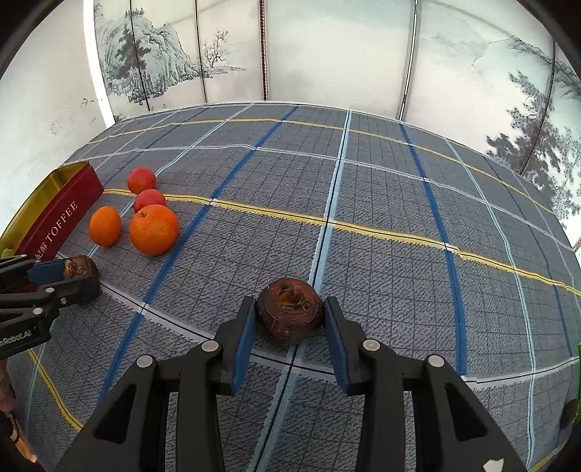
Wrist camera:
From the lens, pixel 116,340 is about 0.109 metres away.
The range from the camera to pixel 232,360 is 0.071 metres.
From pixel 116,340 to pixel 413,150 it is 0.405 metres.
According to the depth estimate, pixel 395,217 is 0.179 metres from the camera.
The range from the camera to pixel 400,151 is 0.267 metres.
